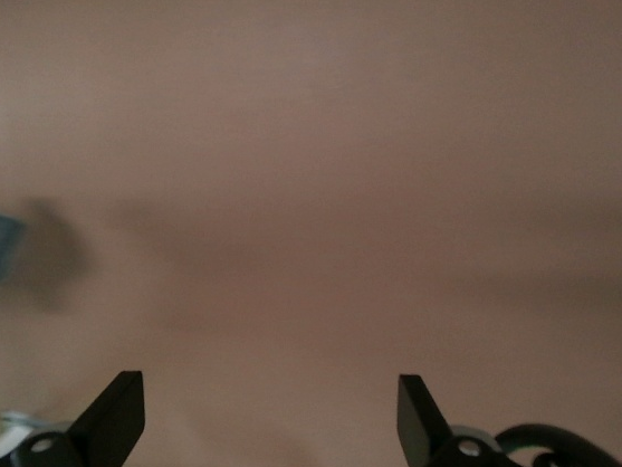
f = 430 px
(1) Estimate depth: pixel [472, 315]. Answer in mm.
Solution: approx. 545 millimeters
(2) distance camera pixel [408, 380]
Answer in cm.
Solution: approx. 14 centimeters
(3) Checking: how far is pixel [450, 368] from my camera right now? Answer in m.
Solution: approx. 0.57 meters
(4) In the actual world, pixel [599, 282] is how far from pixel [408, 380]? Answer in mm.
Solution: approx. 449 millimeters
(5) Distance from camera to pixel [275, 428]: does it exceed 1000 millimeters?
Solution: nope
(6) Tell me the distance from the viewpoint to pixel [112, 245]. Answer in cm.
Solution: approx. 72 centimeters
